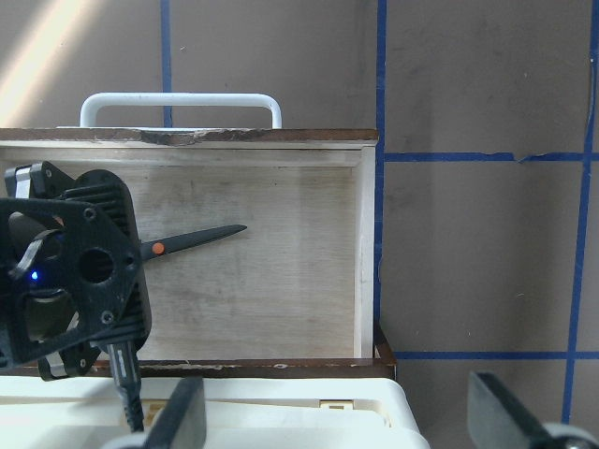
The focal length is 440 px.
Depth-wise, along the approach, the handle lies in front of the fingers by 20.2 centimeters.
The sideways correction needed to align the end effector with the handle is 17.8 centimeters left.
